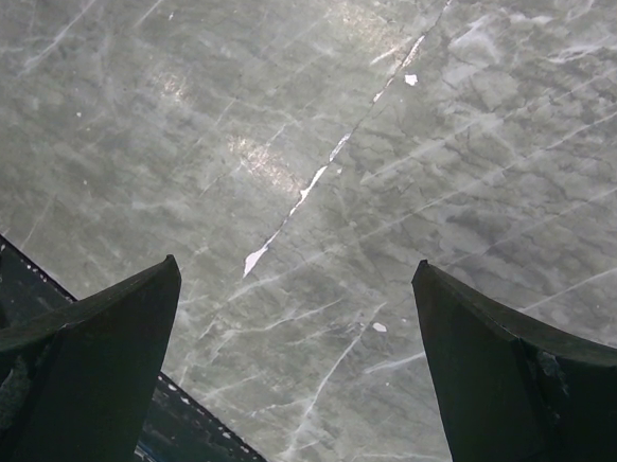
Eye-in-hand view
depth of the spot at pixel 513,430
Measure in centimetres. Looks like 7.8 centimetres.
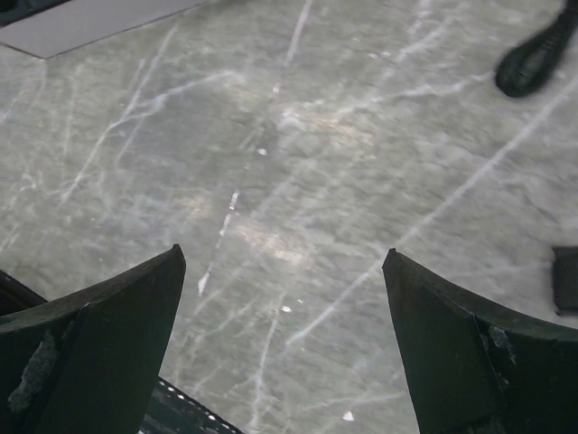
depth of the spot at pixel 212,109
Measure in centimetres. Looks like 33.1 centimetres.
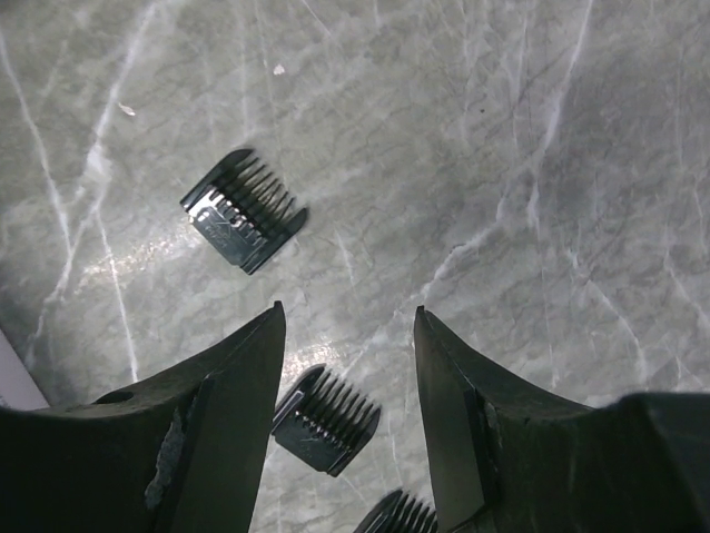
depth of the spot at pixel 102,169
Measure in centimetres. Looks like 22.0 centimetres.
